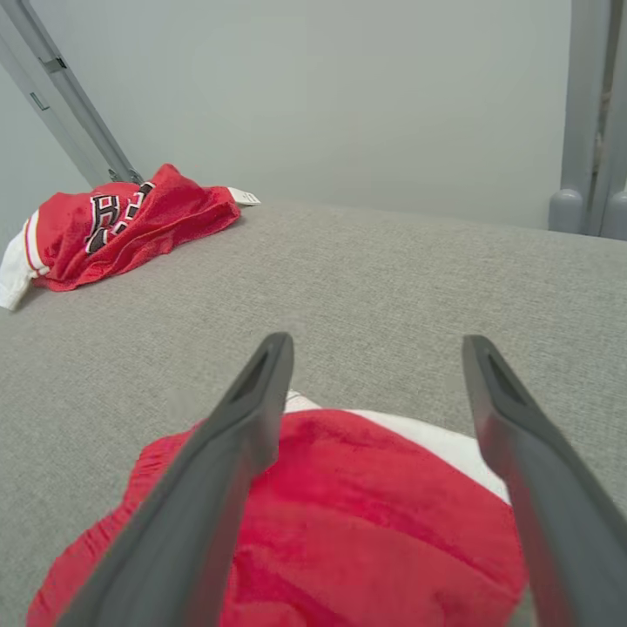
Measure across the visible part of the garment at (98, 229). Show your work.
Actual size ≈ 23.3 cm
Opposite edges: (2, 262), (227, 187)
Size in the image = √((227 − 2)² + (262 − 187)²) = 237 px
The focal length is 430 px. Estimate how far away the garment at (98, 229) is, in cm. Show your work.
Depth = focal length × actual size ÷ size in the image = 430 × 23.3 ÷ 237 = 42.3 cm
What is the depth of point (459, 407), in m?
0.220
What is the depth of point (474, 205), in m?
0.651
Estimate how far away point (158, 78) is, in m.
0.781
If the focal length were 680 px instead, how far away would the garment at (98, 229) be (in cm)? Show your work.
Depth = focal length × actual size ÷ size in the image = 680 × 23.3 ÷ 237 = 66.9 cm
